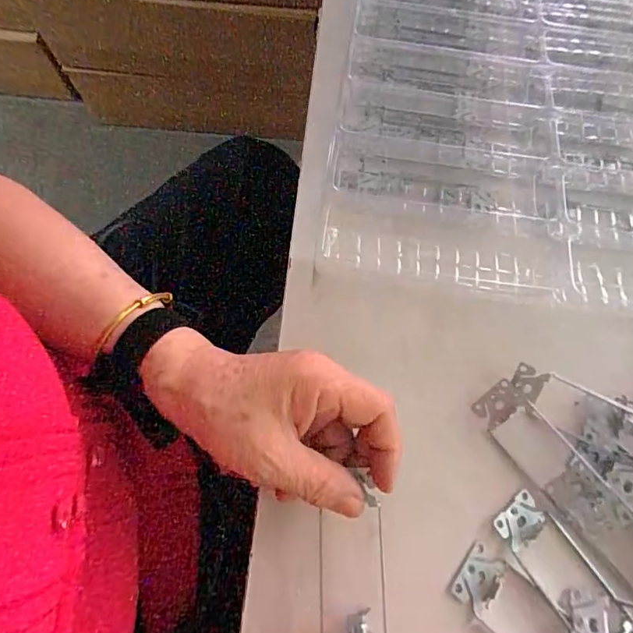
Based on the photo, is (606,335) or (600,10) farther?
(600,10)

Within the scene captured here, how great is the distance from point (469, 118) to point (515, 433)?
0.810ft

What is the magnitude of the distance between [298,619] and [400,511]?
8.2 cm

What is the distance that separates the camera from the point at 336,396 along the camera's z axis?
0.271 meters

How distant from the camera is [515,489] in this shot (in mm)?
319

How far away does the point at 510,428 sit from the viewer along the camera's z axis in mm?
326

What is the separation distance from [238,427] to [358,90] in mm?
263

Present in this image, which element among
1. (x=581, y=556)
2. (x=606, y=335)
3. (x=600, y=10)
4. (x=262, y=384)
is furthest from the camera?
(x=600, y=10)

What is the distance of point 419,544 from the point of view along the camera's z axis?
312mm

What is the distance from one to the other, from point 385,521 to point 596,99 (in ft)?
1.265

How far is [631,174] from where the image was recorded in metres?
0.353

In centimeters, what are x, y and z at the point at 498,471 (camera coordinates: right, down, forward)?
(12.3, 10.0, 32.3)

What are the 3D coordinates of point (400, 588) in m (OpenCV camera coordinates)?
(0.052, 0.158, 0.306)

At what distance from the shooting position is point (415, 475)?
323 millimetres

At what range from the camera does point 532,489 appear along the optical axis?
31.8 cm

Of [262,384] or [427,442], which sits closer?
[262,384]

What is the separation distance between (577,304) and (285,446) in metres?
0.238

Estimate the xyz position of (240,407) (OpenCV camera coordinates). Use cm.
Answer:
(-4.0, 4.6, 26.7)

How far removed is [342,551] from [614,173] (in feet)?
1.155

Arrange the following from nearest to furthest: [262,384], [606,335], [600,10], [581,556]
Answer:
[262,384], [581,556], [606,335], [600,10]

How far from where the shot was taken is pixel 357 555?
0.312 meters

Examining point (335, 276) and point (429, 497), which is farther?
point (335, 276)

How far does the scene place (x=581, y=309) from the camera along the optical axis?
1.116ft
